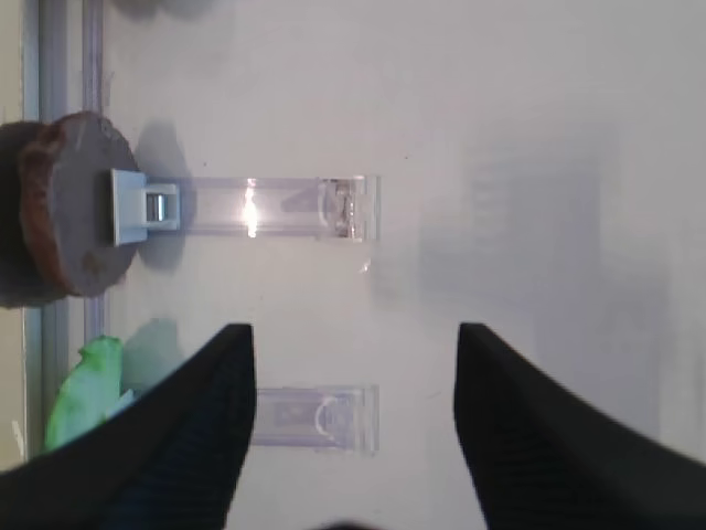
Prompt: Give me the range from the camera to the lettuce leaf @ [88, 387]. Round it.
Response: About 10 inches

Prompt: Let me know the depth of point [143, 39]. Round it.
Response: About 13 inches

Prompt: How far off is the brown meat patty @ [67, 204] from whoever took this picture? Round it.
Response: About 10 inches

